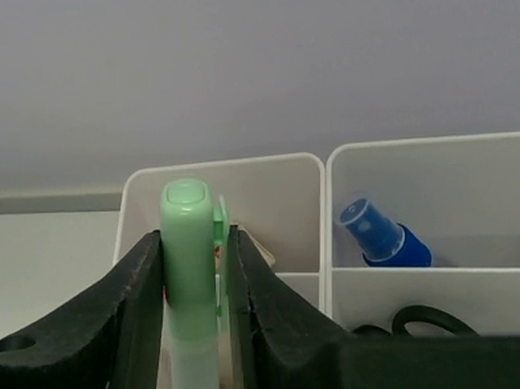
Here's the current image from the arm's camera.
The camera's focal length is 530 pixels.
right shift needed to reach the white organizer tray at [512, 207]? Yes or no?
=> yes
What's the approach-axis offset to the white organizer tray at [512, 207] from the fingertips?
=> 4.6cm more.
